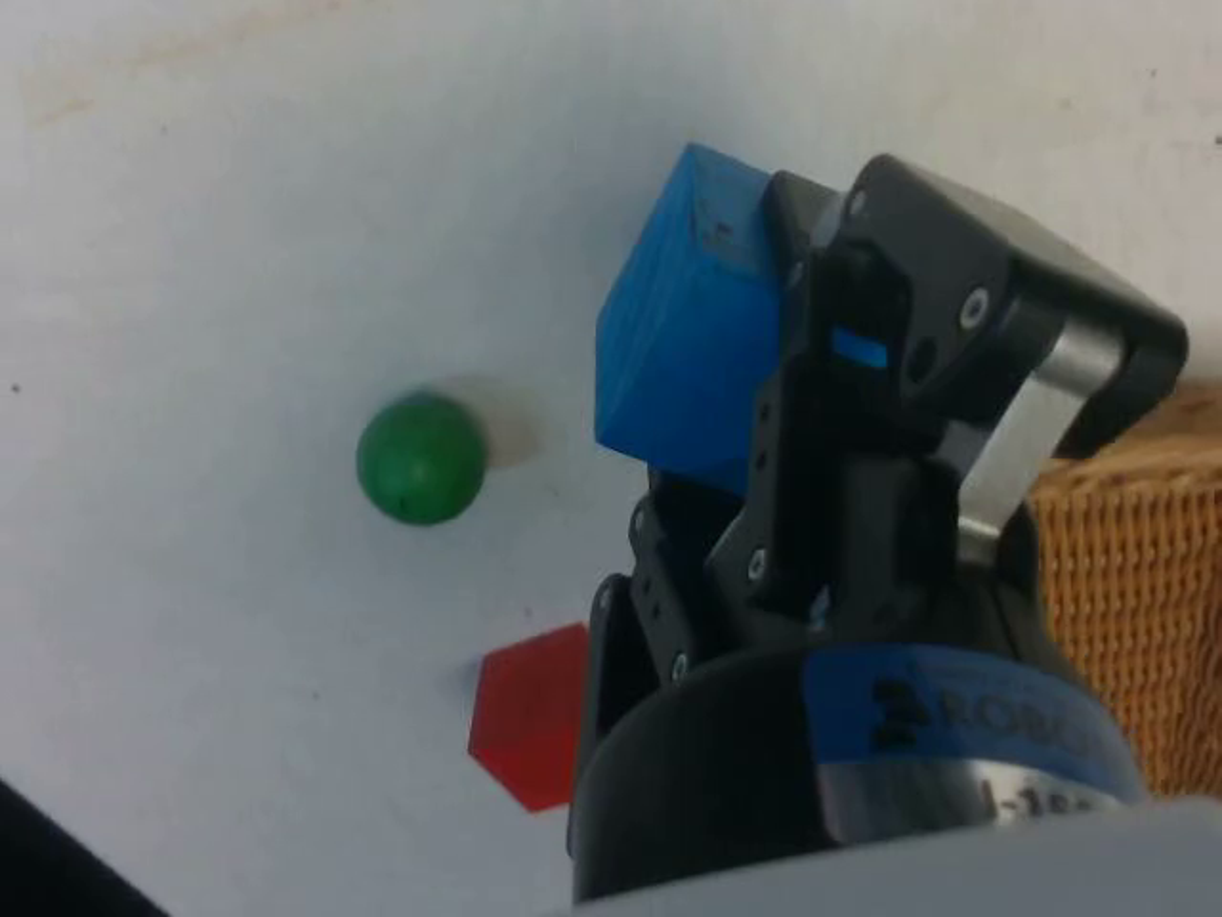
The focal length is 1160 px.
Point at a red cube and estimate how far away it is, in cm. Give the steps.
Pixel: (531, 682)
Opposite edges: (516, 797), (535, 636)
Size in pixels = sqrt((535 - 516)**2 + (797 - 636)**2) = 162 px
Actual size ~ 6.5 cm
Distance from the camera = focal length * actual size / size in pixels = 1160 * 6.5 / 162 = 46.5 cm
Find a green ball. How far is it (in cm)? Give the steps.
Pixel: (422, 457)
Opposite edges: (421, 394), (421, 524)
Size in pixels = 524 - 394 = 130 px
Actual size ~ 4.3 cm
Distance from the camera = focal length * actual size / size in pixels = 1160 * 4.3 / 130 = 38.4 cm
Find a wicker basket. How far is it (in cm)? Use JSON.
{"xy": [1131, 516], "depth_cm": 40.0}
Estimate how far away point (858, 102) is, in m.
0.324
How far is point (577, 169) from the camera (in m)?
0.340
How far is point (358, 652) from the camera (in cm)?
49.4
